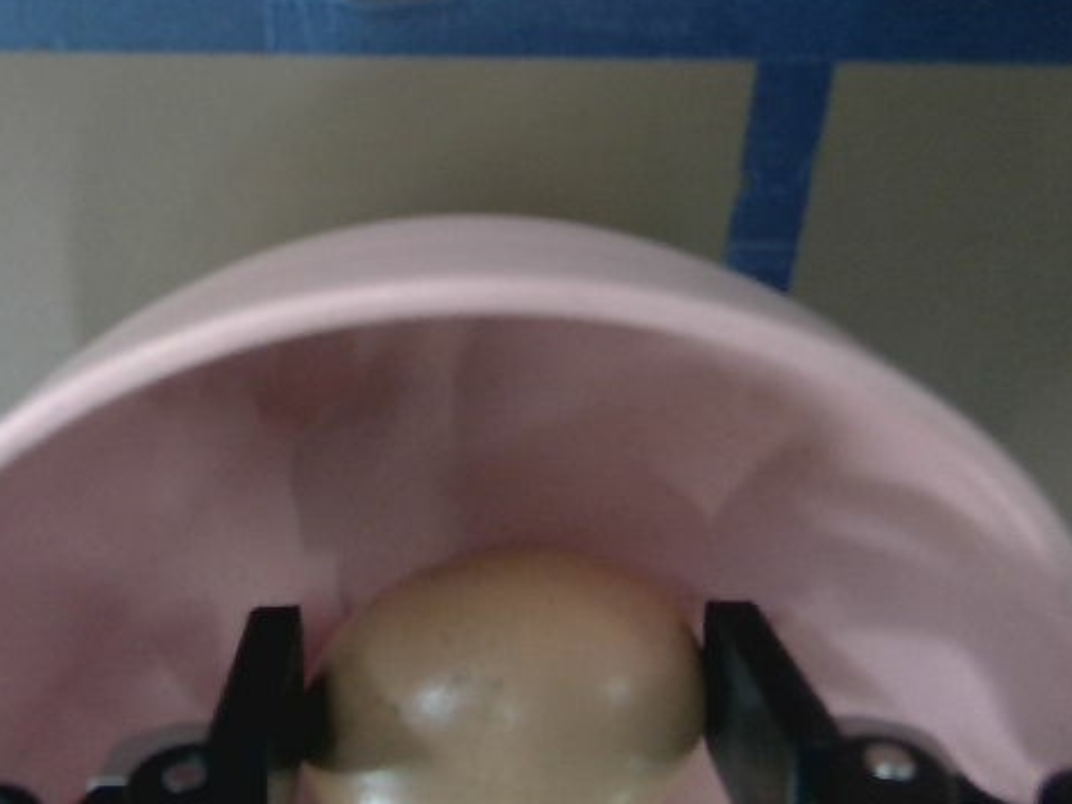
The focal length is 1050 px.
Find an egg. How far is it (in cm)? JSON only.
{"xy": [515, 685], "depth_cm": 13.2}
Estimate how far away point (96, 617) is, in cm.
14.1
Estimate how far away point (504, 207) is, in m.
0.139
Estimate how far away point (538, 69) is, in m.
0.130
